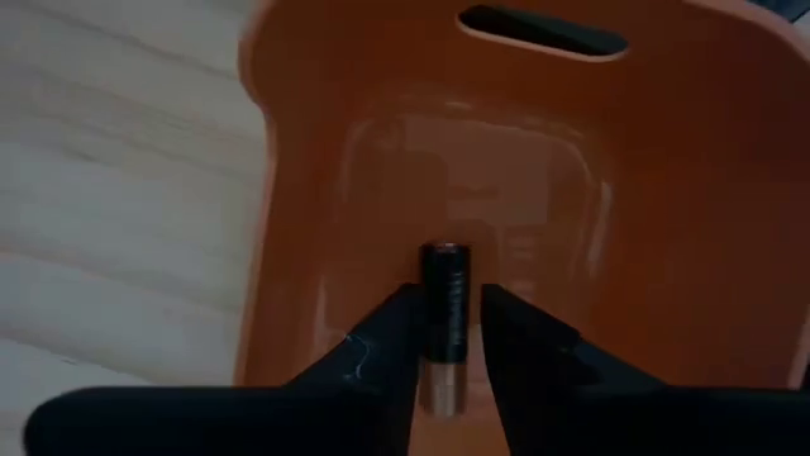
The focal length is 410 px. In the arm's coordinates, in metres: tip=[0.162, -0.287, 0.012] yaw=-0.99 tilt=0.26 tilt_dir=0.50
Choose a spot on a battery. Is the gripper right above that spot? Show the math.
Battery: pixel (444, 304)
Spot straight below the gripper: (448, 300)
Gap right in the image ≈ -0.001 m
Gap up in the image ≈ 0.000 m
Image right, in the arm's axes = (cos(yaw), sin(yaw)) = (cos(-0.99), sin(-0.99)) = (0.549, -0.836)
Image up, in the arm's axes = (-sin(yaw), cos(yaw)) = (0.836, 0.549)
Move = gap right × image right + gap up × image up = -0.001 × (0.549, -0.836) + 0.000 × (0.836, 0.549) = (-0.001, 0.001) m
Target = tip + move = (0.162, -0.287) + (-0.001, 0.001) = (0.161, -0.286) m
Length of the move = √((-0.001)² + 0.001²) = 0.001 m
Lined up (within 0.02 m)? 0.001 < 0.02, so yes
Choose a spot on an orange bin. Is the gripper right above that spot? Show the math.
Orange bin: pixel (709, 190)
Spot straight below the gripper: (448, 300)
Gap right in the image ≈ 0.057 m
Gap up in the image ≈ 0.030 m
Image right, in the arm's axes = (cos(yaw), sin(yaw)) = (cos(-0.99), sin(-0.99)) = (0.549, -0.836)
Image up, in the arm's axes = (-sin(yaw), cos(yaw)) = (0.836, 0.549)
Move = gap right × image right + gap up × image up = 0.057 × (0.549, -0.836) + 0.030 × (0.836, 0.549) = (0.056, -0.031) m
Target = tip + move = (0.162, -0.287) + (0.056, -0.031) = (0.218, -0.318) m
Length of the move = √(0.056² + (-0.031)²) = 0.064 m
Lined up (within 0.02 m)? 0.064 ≥ 0.02, so no
